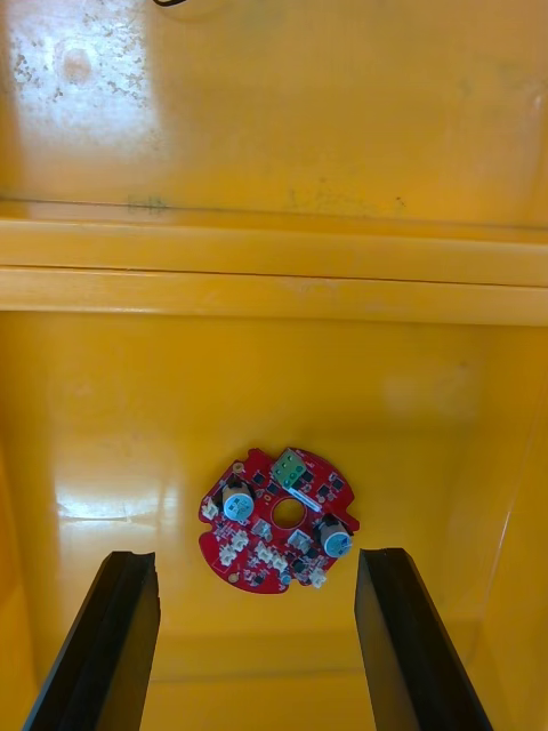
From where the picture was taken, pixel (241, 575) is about 25.8 cm away.
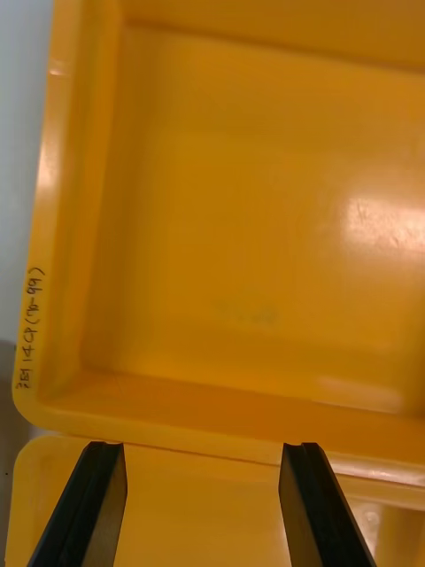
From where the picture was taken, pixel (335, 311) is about 27.6 cm away.
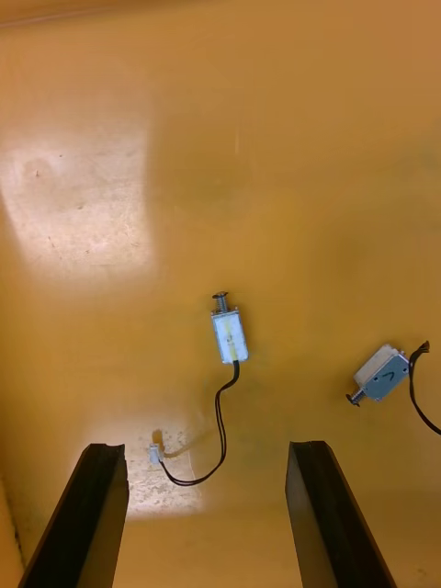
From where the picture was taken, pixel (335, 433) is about 16.0 cm away.
